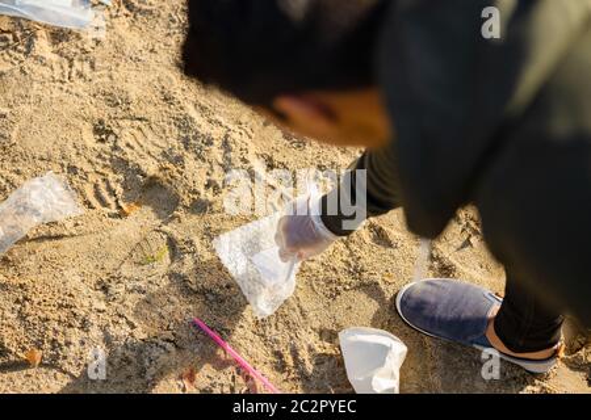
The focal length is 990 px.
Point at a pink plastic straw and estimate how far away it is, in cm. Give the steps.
Position in the image: (234, 355)
Edge pixels: (193, 319), (280, 393)
Size in pixels = sqrt((280 - 193)^2 + (393 - 319)^2) = 114 px
True size: about 17.7 cm
Depth = focal length * true size / size in pixels = 990 * 17.7 / 114 = 153.7 cm
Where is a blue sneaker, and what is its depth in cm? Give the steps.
Position in the image: (457, 315)
Edge pixels: (402, 289), (554, 364)
Size in pixels = sqrt((554 - 402)^2 + (364 - 289)^2) = 169 px
True size: about 27.2 cm
Depth = focal length * true size / size in pixels = 990 * 27.2 / 169 = 159.3 cm
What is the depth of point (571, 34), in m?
1.017
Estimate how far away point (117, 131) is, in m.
1.698
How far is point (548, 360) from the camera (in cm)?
152.6
